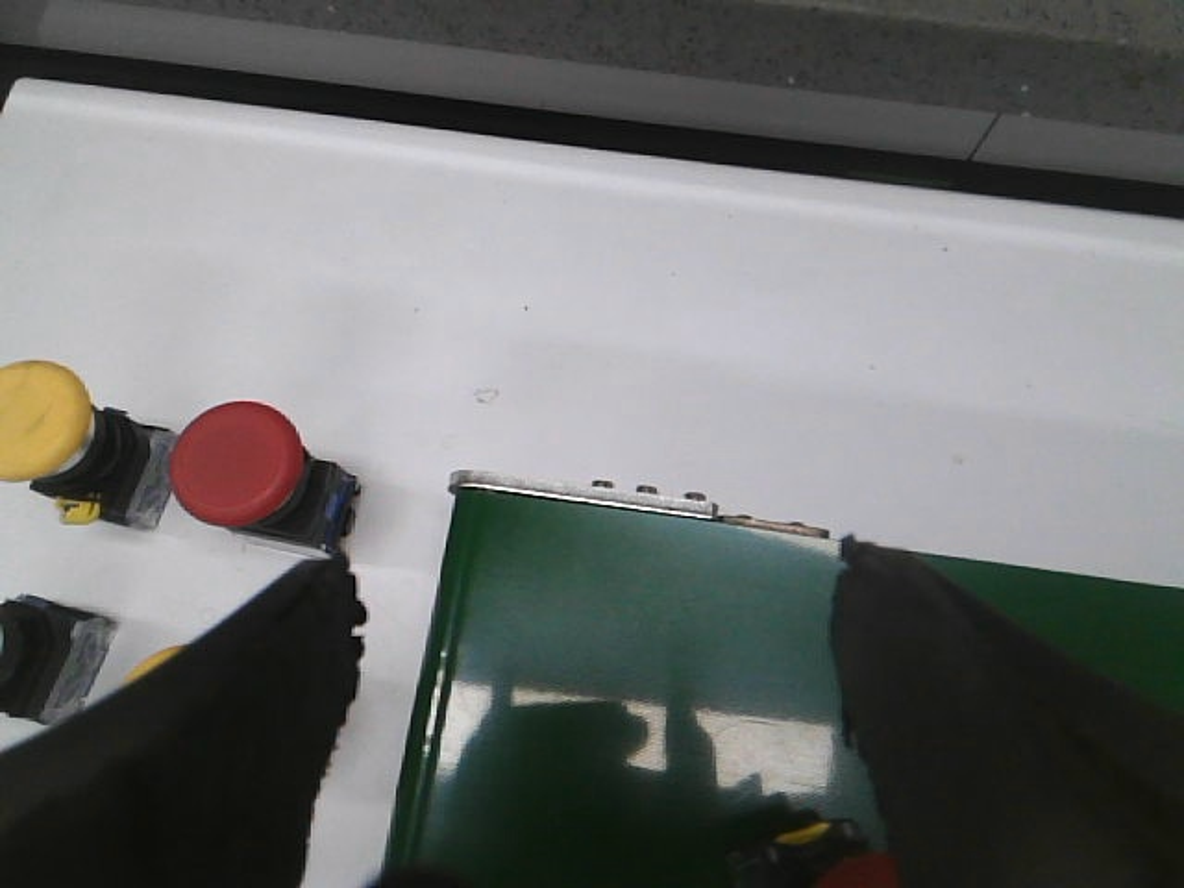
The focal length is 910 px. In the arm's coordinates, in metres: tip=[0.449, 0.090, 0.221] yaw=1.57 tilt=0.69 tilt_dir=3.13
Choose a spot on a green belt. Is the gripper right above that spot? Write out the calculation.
Green belt: pixel (629, 631)
Going straight down, the gripper lands at: (567, 698)
Error right in the image ≈ 0.017 m
Error up in the image ≈ 0.019 m
Image right, in the arm's axes = (cos(yaw), sin(yaw)) = (cos(1.57), sin(1.57)) = (0.001, 1.000)
Image up, in the arm's axes = (-sin(yaw), cos(yaw)) = (-1.000, 0.001)
Move = error right * image right + error up * image up = 0.017 * (0.001, 1.000) + 0.019 * (-1.000, 0.001) = (-0.019, 0.017) m
Goal = tip + move = (0.449, 0.090) + (-0.019, 0.017) = (0.430, 0.107) m
Distance to move = sqrt((-0.019)^2 + 0.017^2) = 0.025 m
Lined up (within 0.02 m)? 0.025 >= 0.02, so no
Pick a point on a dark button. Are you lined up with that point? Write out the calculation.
Dark button: pixel (28, 648)
Going straight down, the gripper lands at: (567, 698)
Error right in the image ≈ -0.163 m
Error up in the image ≈ 0.012 m
Image right, in the arm's axes = (cos(yaw), sin(yaw)) = (cos(1.57), sin(1.57)) = (0.001, 1.000)
Image up, in the arm's axes = (-sin(yaw), cos(yaw)) = (-1.000, 0.001)
Move = error right * image right + error up * image up = -0.163 * (0.001, 1.000) + 0.012 * (-1.000, 0.001) = (-0.012, -0.163) m
Goal = tip + move = (0.449, 0.090) + (-0.012, -0.163) = (0.437, -0.073) m
Distance to move = sqrt((-0.012)^2 + (-0.163)^2) = 0.163 m
Lined up (within 0.02 m)? 0.163 >= 0.02, so no
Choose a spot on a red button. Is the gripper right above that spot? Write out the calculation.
Red button: pixel (237, 465)
Going straight down, the gripper lands at: (567, 698)
Error right in the image ≈ -0.097 m
Error up in the image ≈ 0.062 m
Image right, in the arm's axes = (cos(yaw), sin(yaw)) = (cos(1.57), sin(1.57)) = (0.001, 1.000)
Image up, in the arm's axes = (-sin(yaw), cos(yaw)) = (-1.000, 0.001)
Move = error right * image right + error up * image up = -0.097 * (0.001, 1.000) + 0.062 * (-1.000, 0.001) = (-0.062, -0.097) m
Goal = tip + move = (0.449, 0.090) + (-0.062, -0.097) = (0.387, -0.007) m
Distance to move = sqrt((-0.062)^2 + (-0.097)^2) = 0.115 m
Lined up (within 0.02 m)? 0.115 >= 0.02, so no
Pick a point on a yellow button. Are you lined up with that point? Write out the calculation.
Yellow button: pixel (41, 417)
Going straight down, the gripper lands at: (567, 698)
Error right in the image ≈ -0.156 m
Error up in the image ≈ 0.075 m
Image right, in the arm's axes = (cos(yaw), sin(yaw)) = (cos(1.57), sin(1.57)) = (0.001, 1.000)
Image up, in the arm's axes = (-sin(yaw), cos(yaw)) = (-1.000, 0.001)
Move = error right * image right + error up * image up = -0.156 * (0.001, 1.000) + 0.075 * (-1.000, 0.001) = (-0.075, -0.156) m
Goal = tip + move = (0.449, 0.090) + (-0.075, -0.156) = (0.374, -0.066) m
Distance to move = sqrt((-0.075)^2 + (-0.156)^2) = 0.173 m
Lined up (within 0.02 m)? 0.173 >= 0.02, so no
